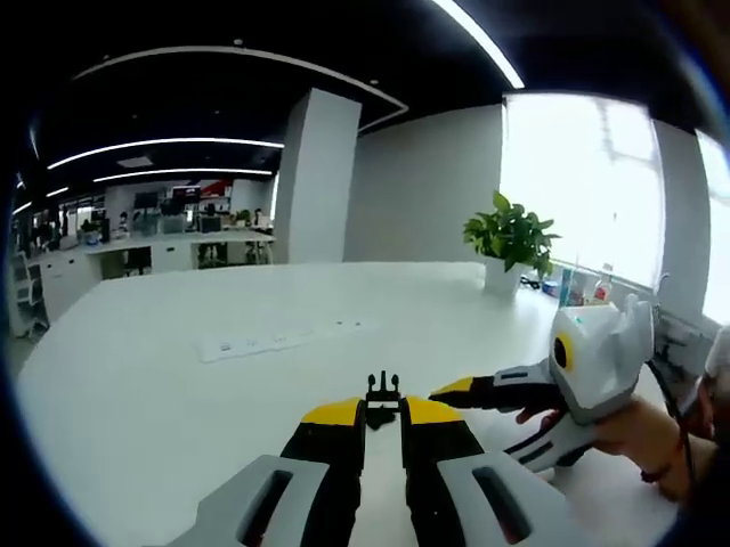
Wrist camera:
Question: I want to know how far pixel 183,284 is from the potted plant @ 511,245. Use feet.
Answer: 3.2

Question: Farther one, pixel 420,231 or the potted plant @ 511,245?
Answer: pixel 420,231

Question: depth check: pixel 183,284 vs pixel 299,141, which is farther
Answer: pixel 299,141

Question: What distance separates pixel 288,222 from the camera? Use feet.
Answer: 7.6

